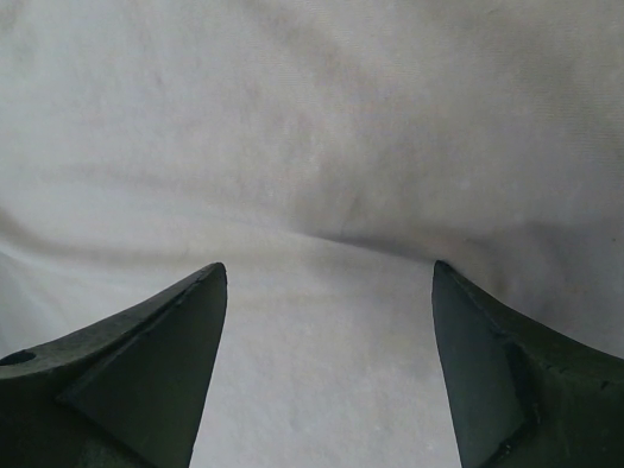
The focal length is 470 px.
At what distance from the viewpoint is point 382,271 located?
16.1 centimetres

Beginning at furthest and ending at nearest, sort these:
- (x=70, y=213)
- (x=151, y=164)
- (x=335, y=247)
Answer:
(x=70, y=213) → (x=151, y=164) → (x=335, y=247)

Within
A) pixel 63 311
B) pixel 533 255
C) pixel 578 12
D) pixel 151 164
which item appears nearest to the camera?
pixel 578 12

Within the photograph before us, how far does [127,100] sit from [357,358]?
5.74 inches

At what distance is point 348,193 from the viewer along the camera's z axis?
0.514ft

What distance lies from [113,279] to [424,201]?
0.200 meters

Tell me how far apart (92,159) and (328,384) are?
159 millimetres

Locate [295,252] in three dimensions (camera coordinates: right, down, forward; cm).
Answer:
(-0.6, 0.7, 18.2)

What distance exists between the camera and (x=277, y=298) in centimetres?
19.8

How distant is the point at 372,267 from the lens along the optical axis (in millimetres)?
163

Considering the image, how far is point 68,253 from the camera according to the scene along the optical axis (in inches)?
11.54

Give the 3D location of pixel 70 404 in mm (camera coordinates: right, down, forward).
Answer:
(-34, 24, 69)

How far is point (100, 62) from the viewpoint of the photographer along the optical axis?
20.6 centimetres

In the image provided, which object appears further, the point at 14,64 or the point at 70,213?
the point at 70,213

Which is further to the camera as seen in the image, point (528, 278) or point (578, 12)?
point (528, 278)

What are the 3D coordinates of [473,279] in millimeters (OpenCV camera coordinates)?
(50, 14, 142)

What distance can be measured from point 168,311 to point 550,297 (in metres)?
0.103

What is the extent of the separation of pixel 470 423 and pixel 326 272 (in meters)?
0.084

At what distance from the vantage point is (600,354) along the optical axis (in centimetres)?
7.6

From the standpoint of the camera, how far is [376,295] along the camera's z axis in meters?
0.167

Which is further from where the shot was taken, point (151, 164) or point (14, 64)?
point (14, 64)

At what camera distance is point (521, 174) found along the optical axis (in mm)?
121

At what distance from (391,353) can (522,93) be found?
10.2 cm
